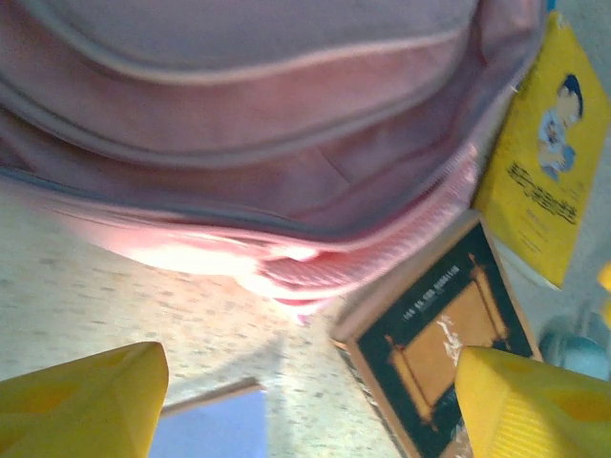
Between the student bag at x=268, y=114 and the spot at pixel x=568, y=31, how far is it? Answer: 13.7 inches
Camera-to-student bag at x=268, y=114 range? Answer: 6.1 inches
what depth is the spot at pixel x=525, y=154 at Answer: 12.2 inches
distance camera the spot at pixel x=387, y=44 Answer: 6.3 inches
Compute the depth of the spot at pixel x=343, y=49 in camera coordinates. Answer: 6.0 inches
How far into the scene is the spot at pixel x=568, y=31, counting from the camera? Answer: 13.4 inches
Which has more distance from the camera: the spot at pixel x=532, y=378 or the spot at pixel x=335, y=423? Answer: the spot at pixel x=335, y=423
